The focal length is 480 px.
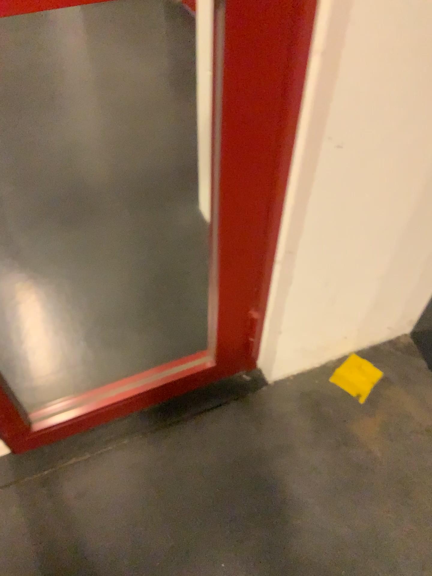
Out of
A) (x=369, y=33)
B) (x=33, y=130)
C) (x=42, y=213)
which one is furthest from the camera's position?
(x=33, y=130)

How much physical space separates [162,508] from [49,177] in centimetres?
136

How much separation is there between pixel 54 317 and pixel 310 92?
1079 millimetres

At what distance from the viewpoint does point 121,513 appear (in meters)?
1.14

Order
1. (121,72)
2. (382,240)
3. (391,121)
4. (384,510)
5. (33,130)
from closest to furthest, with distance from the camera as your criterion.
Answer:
(391,121)
(382,240)
(384,510)
(33,130)
(121,72)

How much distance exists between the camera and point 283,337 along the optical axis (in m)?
1.22

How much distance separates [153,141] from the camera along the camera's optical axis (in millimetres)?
2115

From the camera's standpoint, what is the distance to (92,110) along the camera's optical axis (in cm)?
227

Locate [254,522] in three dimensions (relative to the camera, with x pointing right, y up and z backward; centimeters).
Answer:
(9, -56, -113)

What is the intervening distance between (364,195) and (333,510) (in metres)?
0.75

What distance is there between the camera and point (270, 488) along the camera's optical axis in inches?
46.5

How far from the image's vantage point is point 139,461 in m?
1.22

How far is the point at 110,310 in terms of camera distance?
1.53 metres

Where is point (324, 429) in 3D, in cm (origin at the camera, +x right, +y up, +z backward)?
(29, -39, -128)

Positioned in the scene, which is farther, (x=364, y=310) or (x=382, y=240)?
(x=364, y=310)

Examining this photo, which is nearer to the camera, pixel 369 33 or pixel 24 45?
pixel 369 33

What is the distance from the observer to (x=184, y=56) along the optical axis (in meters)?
2.63

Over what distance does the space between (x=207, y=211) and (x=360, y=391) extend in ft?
2.17

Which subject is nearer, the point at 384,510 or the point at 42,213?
the point at 384,510

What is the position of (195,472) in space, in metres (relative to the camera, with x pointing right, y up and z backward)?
(-0.05, -0.47, -1.20)

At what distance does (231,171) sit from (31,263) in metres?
1.08

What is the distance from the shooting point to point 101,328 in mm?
1481

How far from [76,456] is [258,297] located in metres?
0.61
